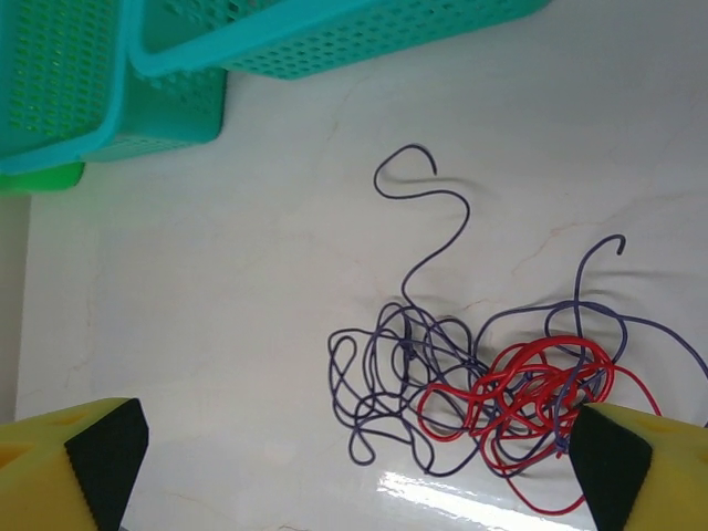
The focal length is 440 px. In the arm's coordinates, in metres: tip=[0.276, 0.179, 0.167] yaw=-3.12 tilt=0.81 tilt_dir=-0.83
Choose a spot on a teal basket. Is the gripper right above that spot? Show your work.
Teal basket: pixel (285, 39)
Spot straight below the gripper: (518, 363)
Offset right in the picture ≈ -0.079 m
Offset up in the picture ≈ 0.150 m
Picture right, in the arm's axes = (cos(yaw), sin(yaw)) = (cos(-3.12), sin(-3.12)) = (-1.000, -0.022)
Picture up, in the arm's axes = (-sin(yaw), cos(yaw)) = (0.022, -1.000)
Move = offset right · picture right + offset up · picture up = -0.079 · (-1.000, -0.022) + 0.150 · (0.022, -1.000) = (0.082, -0.148) m
New position = tip + move = (0.276, 0.179) + (0.082, -0.148) = (0.358, 0.031) m
Distance to move = √(0.082² + (-0.148)²) = 0.169 m
Lined up (within 0.02 m)? 0.169 ≥ 0.02, so no
